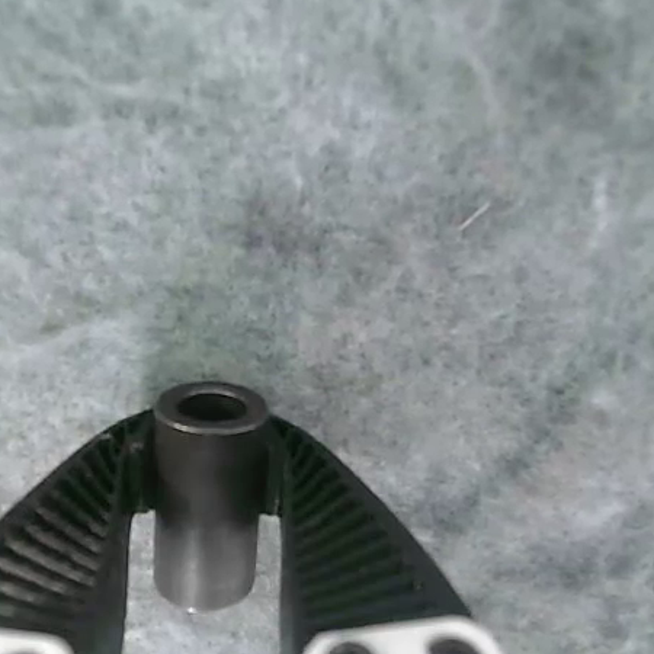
### Width across the dark cylindrical sleeve at pixel <210, 507>, please. (in cm)
1.9

### For this image, determine the depth of the dark cylindrical sleeve at pixel <210, 507>. (in cm)
10.7

### How long is the dark cylindrical sleeve at pixel <210, 507> from one end to the other, in cm?
3.9

